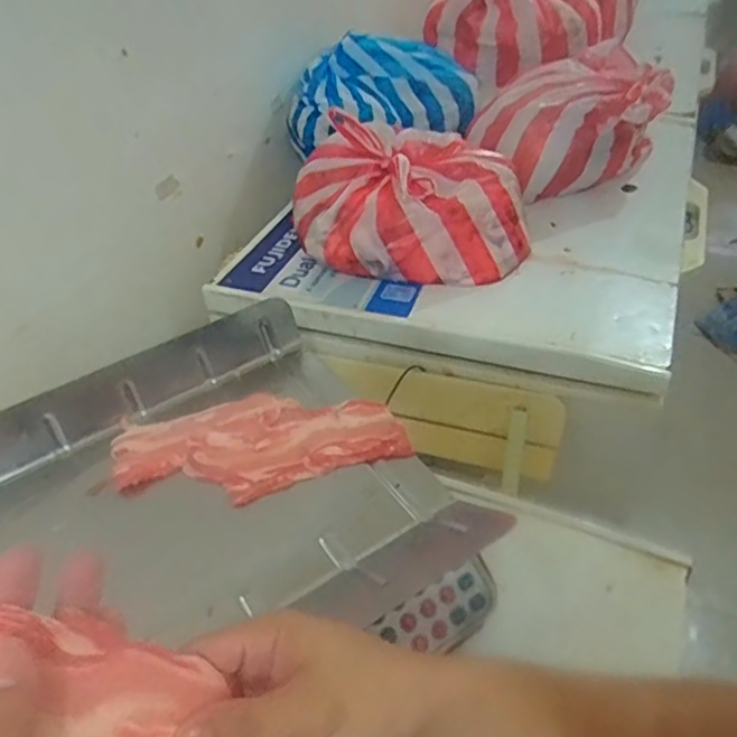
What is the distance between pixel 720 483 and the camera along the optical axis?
1.85m

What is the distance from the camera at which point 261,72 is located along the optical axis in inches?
44.55

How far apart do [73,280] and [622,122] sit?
830 mm

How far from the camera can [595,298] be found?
89.9 centimetres

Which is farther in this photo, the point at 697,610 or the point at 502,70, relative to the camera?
the point at 697,610

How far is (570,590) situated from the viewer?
591 millimetres

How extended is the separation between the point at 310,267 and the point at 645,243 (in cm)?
49.3

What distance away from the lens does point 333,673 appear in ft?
1.02

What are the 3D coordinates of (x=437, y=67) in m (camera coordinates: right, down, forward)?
(0.122, -0.532, 1.187)

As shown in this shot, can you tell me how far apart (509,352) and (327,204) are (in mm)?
328

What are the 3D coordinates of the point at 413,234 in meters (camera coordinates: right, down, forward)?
(0.061, -0.181, 0.906)

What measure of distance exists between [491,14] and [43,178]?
3.342ft

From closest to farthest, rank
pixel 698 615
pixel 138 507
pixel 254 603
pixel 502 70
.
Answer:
pixel 254 603, pixel 138 507, pixel 502 70, pixel 698 615

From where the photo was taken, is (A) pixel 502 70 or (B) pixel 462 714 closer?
(B) pixel 462 714

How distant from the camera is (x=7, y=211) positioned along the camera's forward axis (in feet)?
2.51

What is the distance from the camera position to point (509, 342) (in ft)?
2.76

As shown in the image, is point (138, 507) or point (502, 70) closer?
point (138, 507)

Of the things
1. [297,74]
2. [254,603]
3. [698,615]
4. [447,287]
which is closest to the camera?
[254,603]

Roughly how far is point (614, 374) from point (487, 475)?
8.54 inches

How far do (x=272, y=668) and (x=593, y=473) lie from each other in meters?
1.69

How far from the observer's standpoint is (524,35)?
138.4 cm

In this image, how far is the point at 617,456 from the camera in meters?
1.88

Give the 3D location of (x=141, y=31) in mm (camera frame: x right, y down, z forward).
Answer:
(-297, -440, 877)
